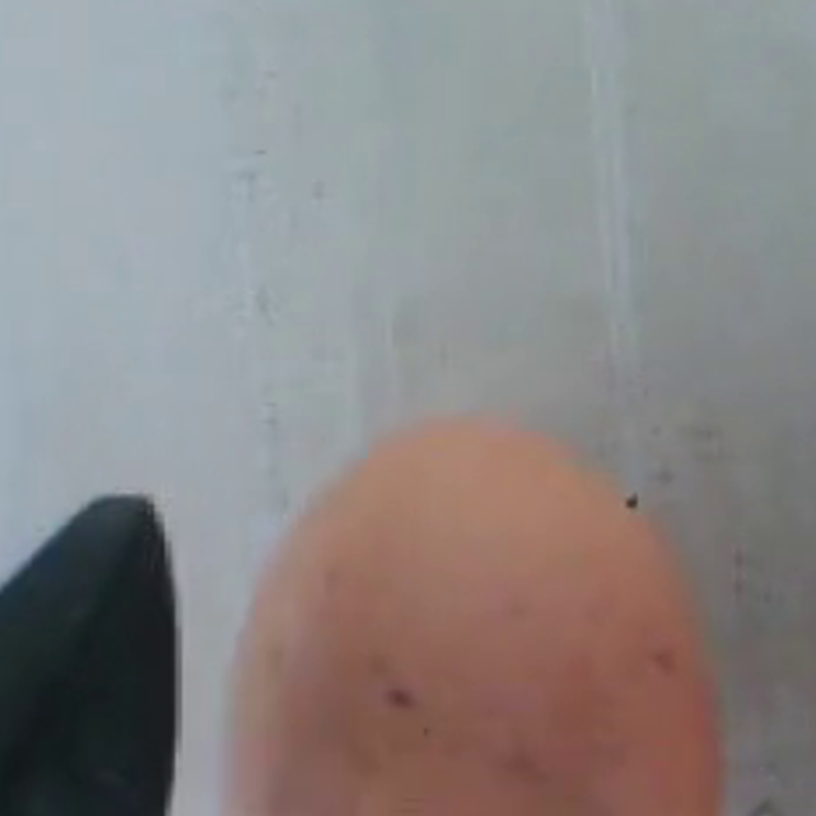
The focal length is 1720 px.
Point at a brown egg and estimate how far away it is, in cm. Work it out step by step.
Position in the image: (478, 758)
Endpoints: (232, 747), (716, 747)
Size in the image = 716 - 232 = 484 px
Real size ≈ 3.9 cm
Distance = focal length · real size / size in the image = 1720 · 3.9 / 484 = 13.9 cm
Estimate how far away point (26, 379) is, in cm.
18.3
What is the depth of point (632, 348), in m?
0.174
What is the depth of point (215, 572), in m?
0.180
